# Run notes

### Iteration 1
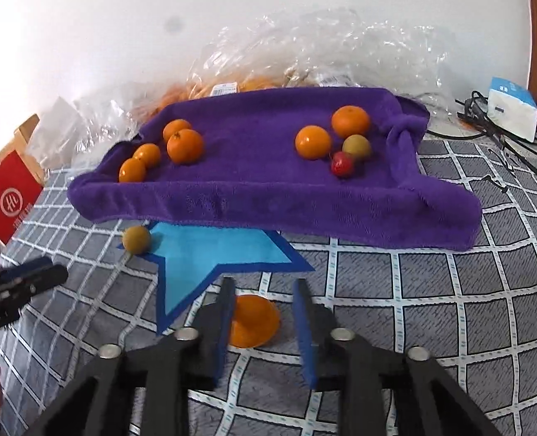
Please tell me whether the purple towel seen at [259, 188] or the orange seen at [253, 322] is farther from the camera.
the purple towel
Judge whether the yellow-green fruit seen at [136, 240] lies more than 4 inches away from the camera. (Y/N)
Y

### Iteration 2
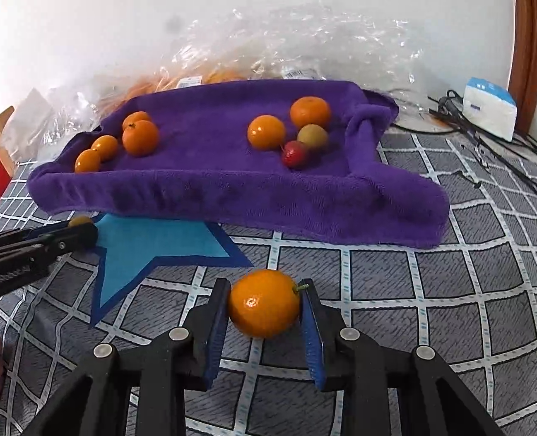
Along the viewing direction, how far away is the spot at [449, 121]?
~10.5 inches
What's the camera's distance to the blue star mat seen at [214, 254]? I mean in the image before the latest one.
~7.4 inches
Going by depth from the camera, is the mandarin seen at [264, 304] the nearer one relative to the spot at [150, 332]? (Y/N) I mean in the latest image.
Y

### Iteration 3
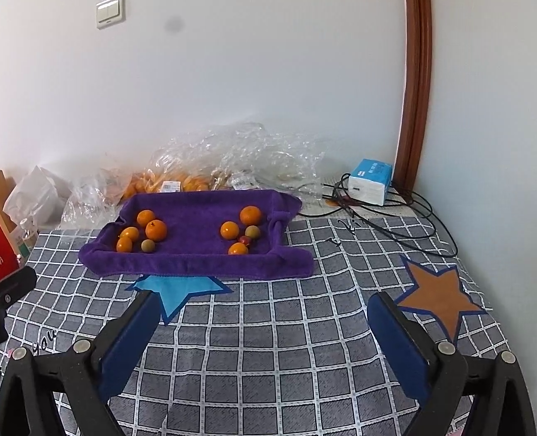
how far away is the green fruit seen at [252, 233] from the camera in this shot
~17.6 inches
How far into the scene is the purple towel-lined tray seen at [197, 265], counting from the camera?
~14.9 inches
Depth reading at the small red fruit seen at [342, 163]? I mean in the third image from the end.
~7.9 inches
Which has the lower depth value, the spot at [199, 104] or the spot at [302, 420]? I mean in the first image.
the spot at [302, 420]
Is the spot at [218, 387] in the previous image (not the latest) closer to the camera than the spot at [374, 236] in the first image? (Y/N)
Y
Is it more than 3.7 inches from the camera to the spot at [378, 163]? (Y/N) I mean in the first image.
Y
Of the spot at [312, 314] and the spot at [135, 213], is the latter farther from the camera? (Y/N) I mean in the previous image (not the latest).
Y
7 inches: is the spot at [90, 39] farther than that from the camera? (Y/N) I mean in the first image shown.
Y
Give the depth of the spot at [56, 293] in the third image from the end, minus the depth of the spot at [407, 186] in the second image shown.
1.9 inches
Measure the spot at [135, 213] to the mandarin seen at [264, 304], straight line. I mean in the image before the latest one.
~5.6 inches
